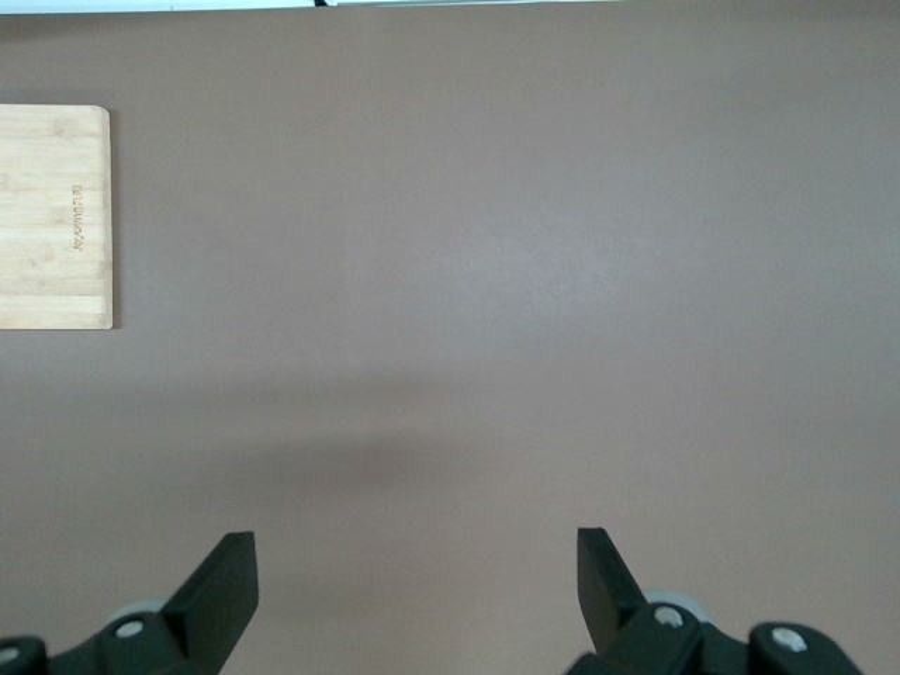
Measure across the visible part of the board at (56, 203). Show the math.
Actual size: about 23.6 cm
Endpoints: (56, 106), (56, 328)
Apparent size = 328 - 106 = 222 px
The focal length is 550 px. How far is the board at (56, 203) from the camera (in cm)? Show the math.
Depth = focal length * actual size / apparent size = 550 * 23.6 / 222 = 58.5 cm
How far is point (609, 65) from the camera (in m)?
0.587
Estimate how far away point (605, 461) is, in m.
0.606
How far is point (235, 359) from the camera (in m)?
0.600
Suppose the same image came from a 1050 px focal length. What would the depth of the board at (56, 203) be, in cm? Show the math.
Depth = focal length * actual size / apparent size = 1050 * 23.6 / 222 = 111.6 cm
